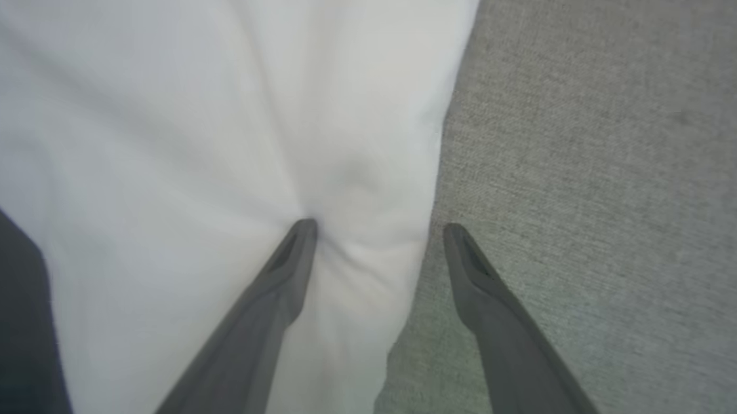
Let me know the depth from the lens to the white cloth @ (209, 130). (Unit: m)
Approximately 0.110 metres.

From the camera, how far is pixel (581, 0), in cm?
The camera is 11.3 centimetres from pixel (581, 0).

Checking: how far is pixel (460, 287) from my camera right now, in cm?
I'd say 8.7 centimetres.

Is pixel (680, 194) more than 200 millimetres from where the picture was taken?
No

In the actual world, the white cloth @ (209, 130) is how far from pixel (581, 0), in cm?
I'd say 14.0 centimetres.

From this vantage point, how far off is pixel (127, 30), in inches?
Somewhere near 4.3 inches.

